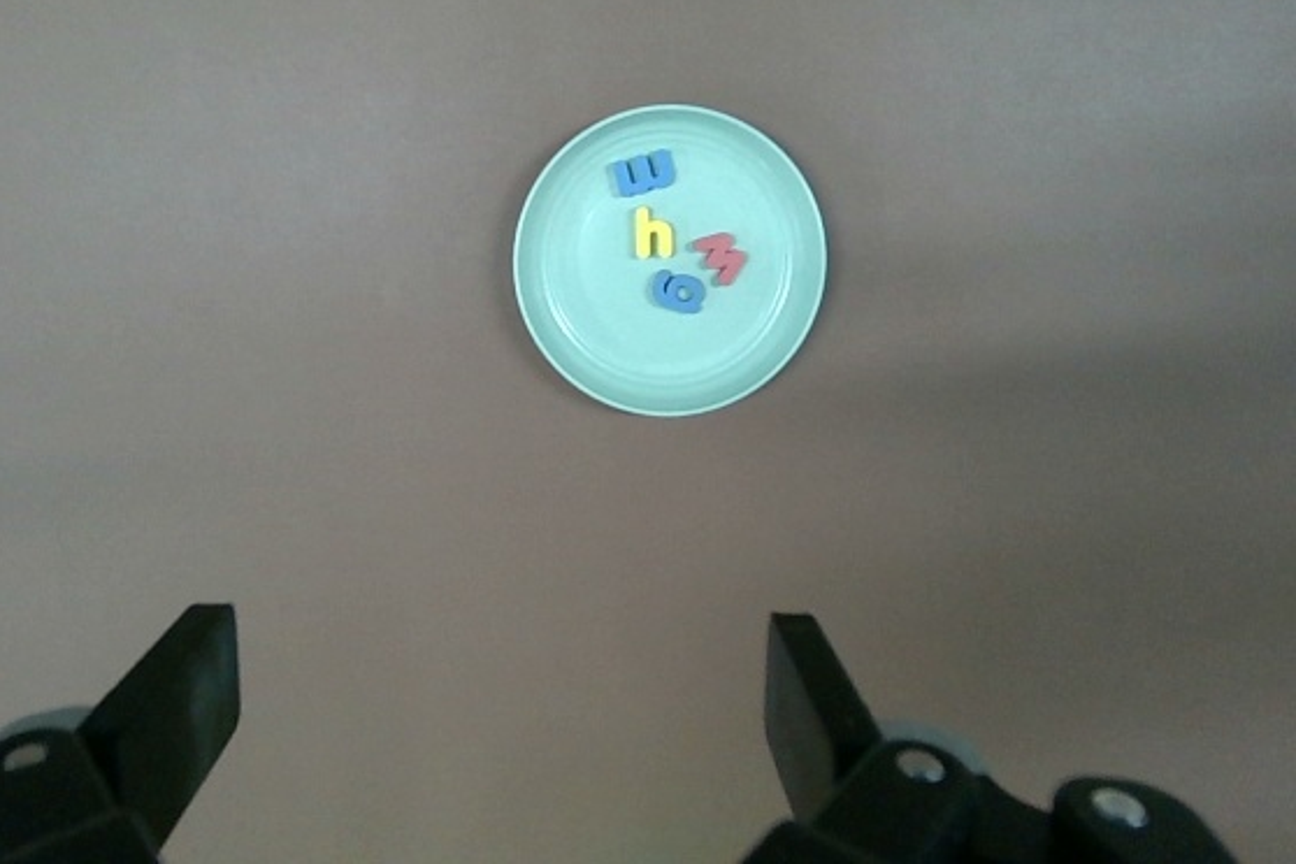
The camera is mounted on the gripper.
With the gripper opened to 0.3 m, will the blue plate located at 670,254 fit between the fingers?
Answer: yes
Where along the depth axis is the blue plate located at 670,254, counting from the camera? No need to be exact.
Answer: 0.59 m
